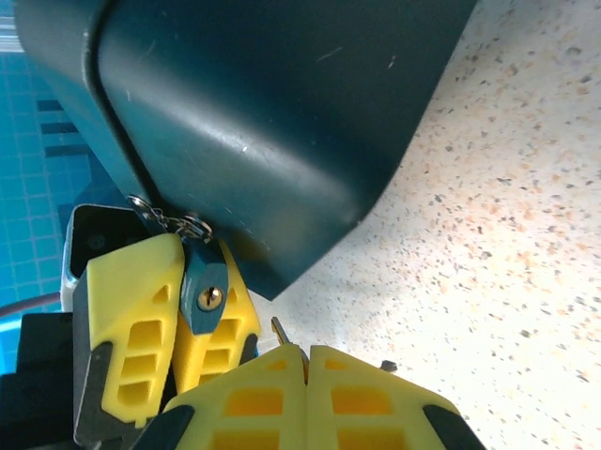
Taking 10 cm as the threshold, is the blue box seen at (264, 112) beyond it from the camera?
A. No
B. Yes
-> A.
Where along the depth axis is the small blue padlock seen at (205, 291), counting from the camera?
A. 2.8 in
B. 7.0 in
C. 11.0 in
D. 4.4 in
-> D.
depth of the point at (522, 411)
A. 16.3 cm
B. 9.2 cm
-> A.
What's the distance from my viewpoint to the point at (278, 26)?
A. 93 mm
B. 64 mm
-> B.
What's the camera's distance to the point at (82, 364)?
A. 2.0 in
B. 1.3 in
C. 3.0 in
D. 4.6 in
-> D.
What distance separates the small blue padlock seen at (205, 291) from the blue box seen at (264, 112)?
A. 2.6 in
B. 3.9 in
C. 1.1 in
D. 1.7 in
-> A.
